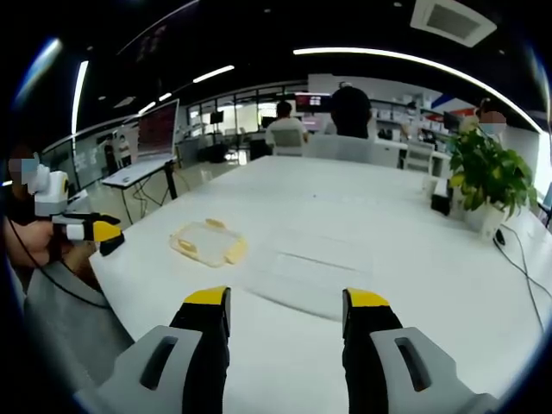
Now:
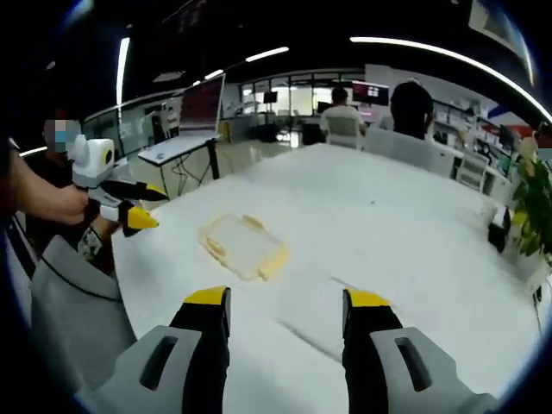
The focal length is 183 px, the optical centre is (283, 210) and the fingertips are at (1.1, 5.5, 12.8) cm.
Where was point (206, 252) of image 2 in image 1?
[178, 253]
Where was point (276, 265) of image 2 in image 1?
[240, 252]
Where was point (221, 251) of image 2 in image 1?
[192, 248]
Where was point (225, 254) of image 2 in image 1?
[196, 250]
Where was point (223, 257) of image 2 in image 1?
[195, 253]
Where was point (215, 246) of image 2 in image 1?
[186, 245]
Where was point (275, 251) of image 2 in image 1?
[237, 243]
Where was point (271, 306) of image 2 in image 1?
[240, 281]
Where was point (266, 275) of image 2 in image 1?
[232, 261]
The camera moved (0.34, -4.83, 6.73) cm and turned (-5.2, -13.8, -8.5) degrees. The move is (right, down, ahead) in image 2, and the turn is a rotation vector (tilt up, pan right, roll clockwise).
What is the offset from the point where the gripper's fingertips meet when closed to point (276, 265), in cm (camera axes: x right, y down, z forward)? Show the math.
In image 1: (240, 252)
Lens distortion: small
Corrected for the turn = (240, 252) rotated by (5.2, 13.8, 8.5) degrees = (281, 231)
Shift in y = 231 - 265 = -34 px
Pixels from centre = 231 - 210 = 21 px
Depth = (focal length * move down - pixels from centre * move ahead) / shift = (183 * (-4.83) - 21 * 6.73) / (-34) = (-883.89 - 141.33) / (-34) = -1025.22 / (-34) = 30.2 cm
Right of the camera: about -1.2 cm
Down from the camera: about 9.5 cm
From the fingertips = (right, down, depth) - fingertips = (-1.2, 9.5, 30.2) - (1.1, 5.5, 12.8) = (-2.3, 4.0, 17.4) cm
Would closing now pinch that exact spot? no
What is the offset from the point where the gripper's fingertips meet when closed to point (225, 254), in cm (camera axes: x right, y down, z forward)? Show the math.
In image 1: (196, 250)
Lens distortion: small
Corrected for the turn = (196, 250) rotated by (5.2, 13.8, 8.5) degrees = (243, 221)
Shift in y = 221 - 254 = -33 px
Pixels from centre = 221 - 210 = 11 px
Depth = (focal length * move down - pixels from centre * move ahead) / shift = (183 * (-4.83) - 11 * 6.73) / (-33) = (-883.89 - 74.03) / (-33) = -957.92 / (-33) = 29.0 cm
Right of the camera: about -9.8 cm
Down from the camera: about 7.4 cm
From the fingertips = (right, down, depth) - fingertips = (-9.8, 7.4, 29.0) - (1.1, 5.5, 12.8) = (-10.9, 1.9, 16.2) cm
Would closing now pinch that exact spot? no
